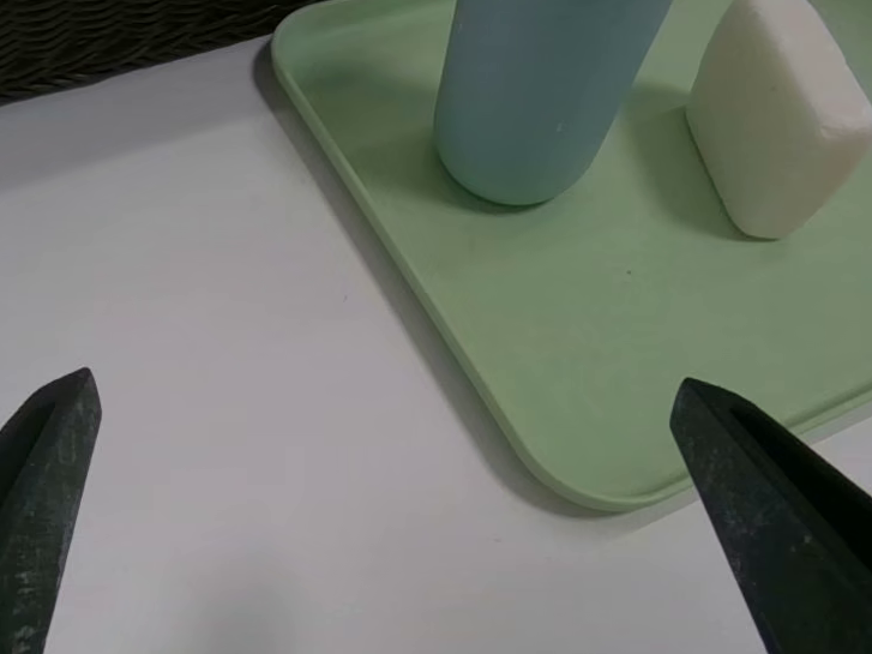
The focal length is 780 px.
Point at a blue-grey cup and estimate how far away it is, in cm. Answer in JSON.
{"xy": [549, 41], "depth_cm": 24.3}
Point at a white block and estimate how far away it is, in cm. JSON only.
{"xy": [780, 109], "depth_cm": 28.1}
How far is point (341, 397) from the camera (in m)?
0.269
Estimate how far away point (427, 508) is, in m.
0.251
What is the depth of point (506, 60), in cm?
25.6
